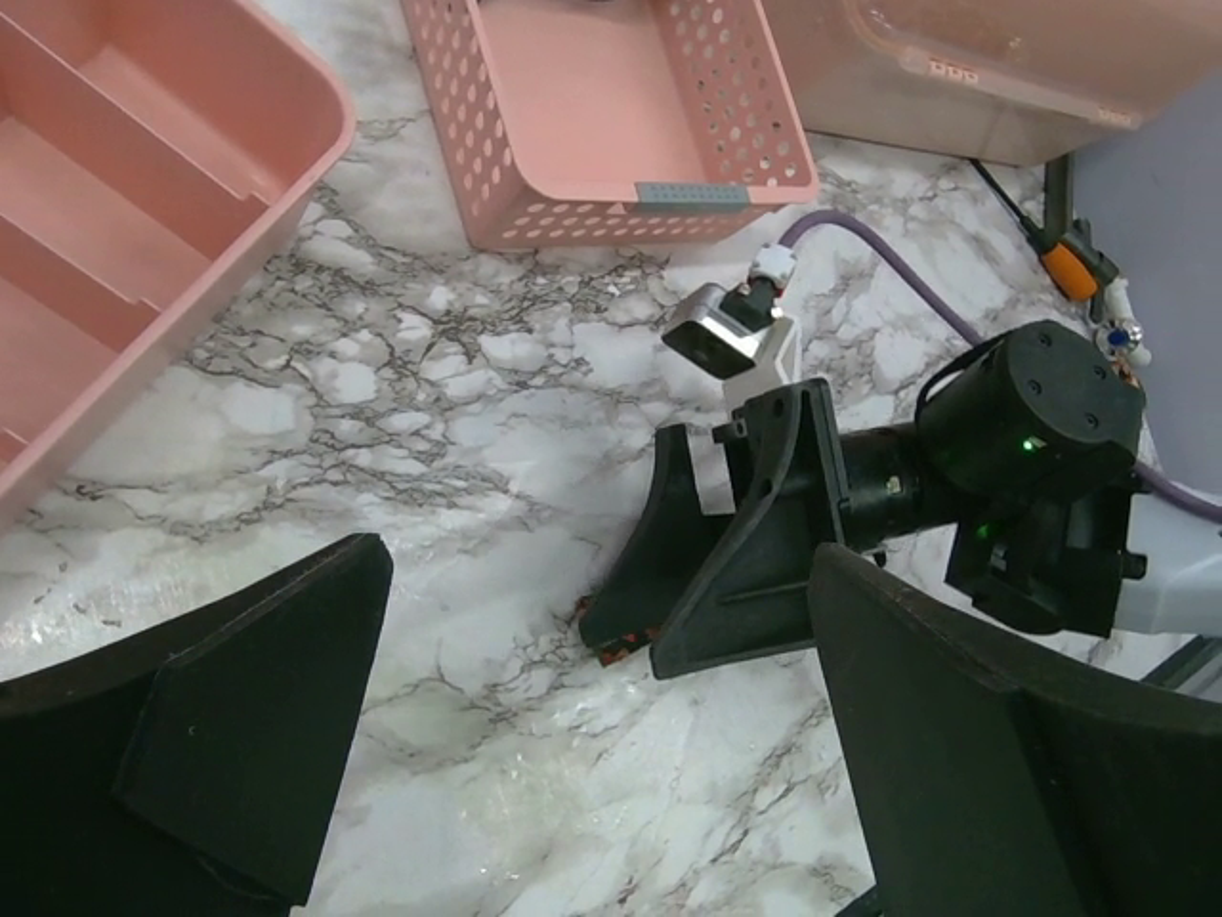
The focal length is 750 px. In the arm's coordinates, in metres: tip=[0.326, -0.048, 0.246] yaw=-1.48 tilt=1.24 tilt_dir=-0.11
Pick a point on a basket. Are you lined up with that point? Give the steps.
Basket: at (613, 123)
Spot straight below the gripper: (344, 643)
Error right in the image ≈ 0.130 m
Error up in the image ≈ 0.337 m
Image right, in the arm's axes = (cos(yaw), sin(yaw)) = (cos(-1.48), sin(-1.48)) = (0.091, -0.996)
Image up, in the arm's axes = (-sin(yaw), cos(yaw)) = (0.996, 0.091)
Move = error right × image right + error up × image up = 0.130 × (0.091, -0.996) + 0.337 × (0.996, 0.091) = (0.347, -0.099) m
Target = tip + move = (0.326, -0.048) + (0.347, -0.099) = (0.673, -0.147) m
Distance to move = √(0.347² + (-0.099)²) = 0.361 m
Lined up (within 0.02 m)? 0.361 ≥ 0.02, so no
